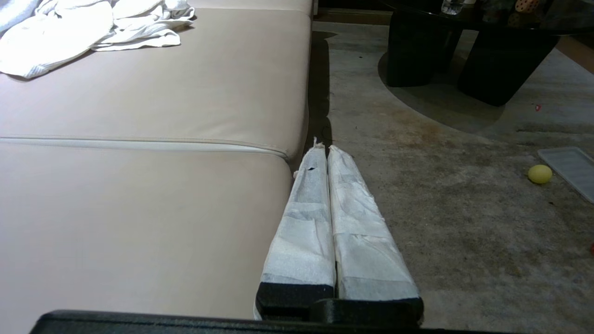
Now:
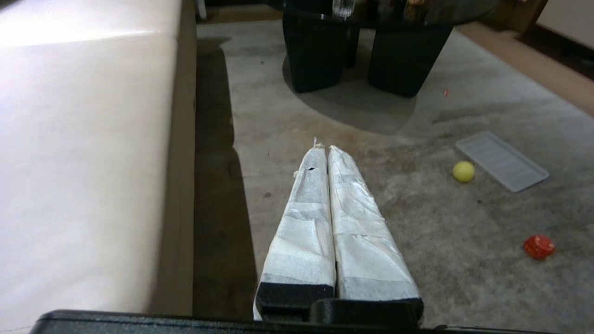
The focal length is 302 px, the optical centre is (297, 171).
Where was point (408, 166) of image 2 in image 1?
[482, 161]
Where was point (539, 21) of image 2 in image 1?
out of view
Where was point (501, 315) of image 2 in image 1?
[550, 293]
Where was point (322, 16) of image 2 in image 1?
[429, 13]
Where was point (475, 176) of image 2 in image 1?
[552, 182]
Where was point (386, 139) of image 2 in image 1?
[466, 136]
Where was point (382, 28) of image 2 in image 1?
[484, 30]
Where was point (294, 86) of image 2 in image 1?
[387, 80]
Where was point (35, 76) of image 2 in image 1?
[221, 25]
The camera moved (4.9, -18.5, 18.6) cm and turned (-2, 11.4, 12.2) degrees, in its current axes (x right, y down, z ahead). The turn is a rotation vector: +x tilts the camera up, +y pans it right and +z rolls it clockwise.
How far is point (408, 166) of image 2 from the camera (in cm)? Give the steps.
Match in image 1: (482, 161)
Lens distortion: small
With the camera's turn undone = (482, 161) rotated by (2, -11.4, -12.2) degrees = (402, 122)
Parallax in y = 122 − 166 = -44 px
Pixels from centre = 122 − 171 = -49 px
Depth = (focal length × move down − pixels from centre × move ahead) ÷ parallax = (302 × (-18.5) − (-49) × 18.6) ÷ (-44) = (-5587 − (-911.4)) ÷ (-44) = -4675.6 ÷ (-44) = 106.3 cm
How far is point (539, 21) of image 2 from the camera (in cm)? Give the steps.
Match in image 1: out of view, so can't triangulate
Estimated depth ≈ 176.5 cm
